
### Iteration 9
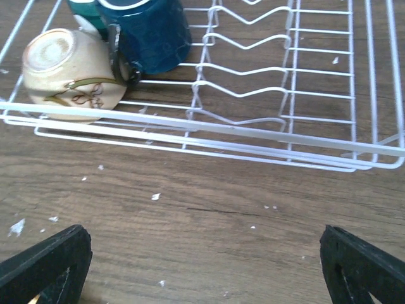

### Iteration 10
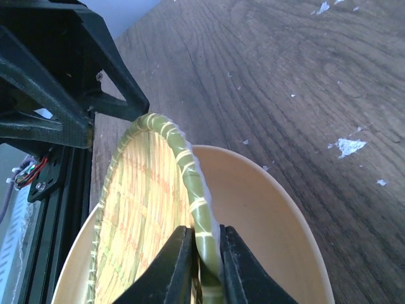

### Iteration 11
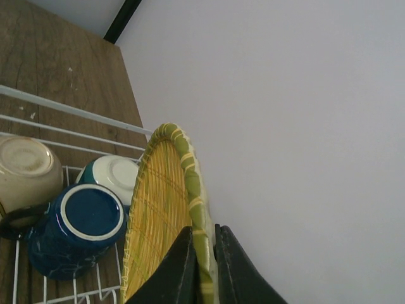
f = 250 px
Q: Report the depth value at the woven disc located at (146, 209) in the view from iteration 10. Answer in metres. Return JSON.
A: {"estimate_m": 0.155}
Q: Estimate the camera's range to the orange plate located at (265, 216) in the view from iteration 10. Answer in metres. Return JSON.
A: {"estimate_m": 0.151}
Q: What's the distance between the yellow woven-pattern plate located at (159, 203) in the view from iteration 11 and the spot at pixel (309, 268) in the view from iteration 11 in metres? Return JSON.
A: {"estimate_m": 0.244}
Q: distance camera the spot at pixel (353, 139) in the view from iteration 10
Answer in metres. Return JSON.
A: {"estimate_m": 0.168}
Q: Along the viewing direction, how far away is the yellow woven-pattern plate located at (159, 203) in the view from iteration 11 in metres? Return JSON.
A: {"estimate_m": 0.161}
